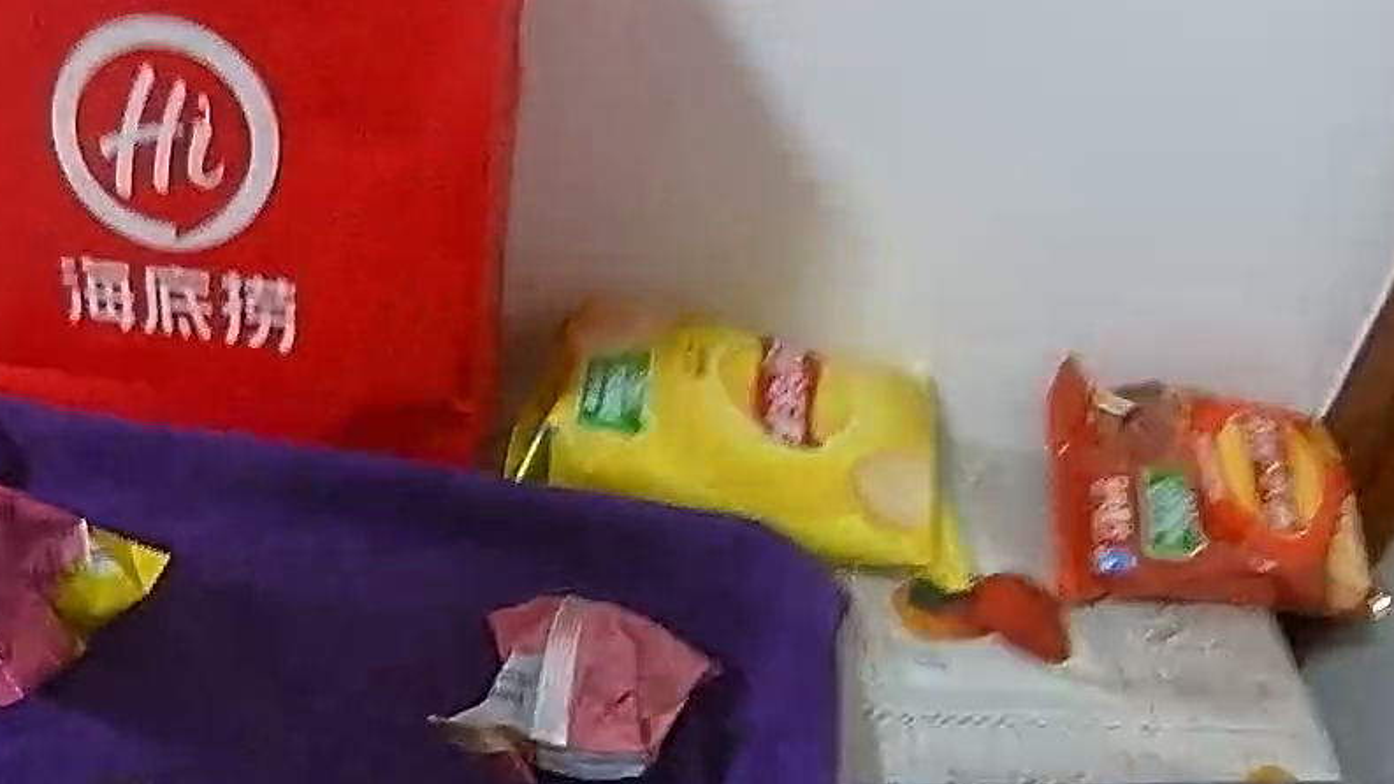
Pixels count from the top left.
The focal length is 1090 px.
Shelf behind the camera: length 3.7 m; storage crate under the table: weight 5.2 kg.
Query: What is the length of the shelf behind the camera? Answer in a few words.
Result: 3.7 m
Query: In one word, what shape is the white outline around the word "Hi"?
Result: Circle
Query: How wide is the paler pink packet at [579, 689] from the gripper's point of view? [centimetres] Leave out the unit.
Result: 5.6
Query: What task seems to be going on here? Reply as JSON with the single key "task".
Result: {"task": "handling or sorting small packaged snacks"}
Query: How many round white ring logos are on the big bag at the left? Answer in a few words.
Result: Just one
